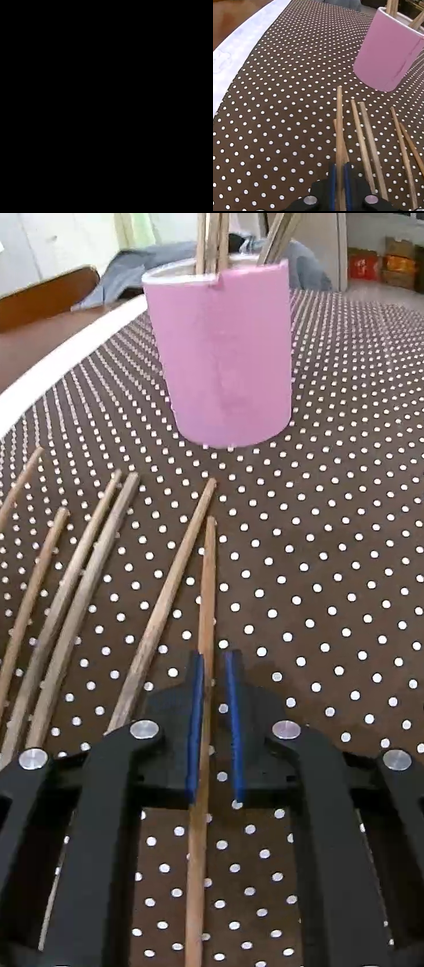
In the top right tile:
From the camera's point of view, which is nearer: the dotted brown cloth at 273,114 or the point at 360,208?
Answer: The point at 360,208.
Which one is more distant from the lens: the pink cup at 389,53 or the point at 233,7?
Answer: The point at 233,7.
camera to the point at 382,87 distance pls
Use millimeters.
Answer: About 219 mm.
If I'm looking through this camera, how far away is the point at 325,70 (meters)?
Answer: About 0.232 m.
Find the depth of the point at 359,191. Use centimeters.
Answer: About 8.2 cm.
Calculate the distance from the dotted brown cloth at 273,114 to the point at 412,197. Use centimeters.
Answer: About 17.4 cm.
